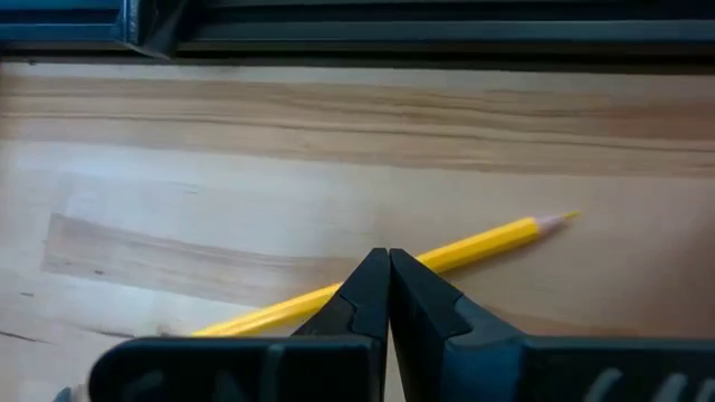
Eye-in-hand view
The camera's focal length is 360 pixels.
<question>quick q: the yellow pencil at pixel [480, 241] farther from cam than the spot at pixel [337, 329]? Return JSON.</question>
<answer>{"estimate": true}</answer>
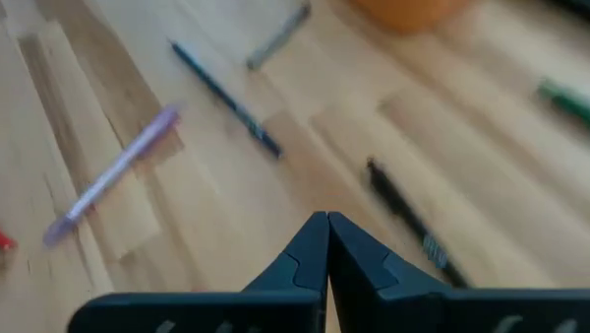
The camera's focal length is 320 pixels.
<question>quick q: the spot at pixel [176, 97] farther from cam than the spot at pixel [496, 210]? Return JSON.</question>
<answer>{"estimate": true}</answer>
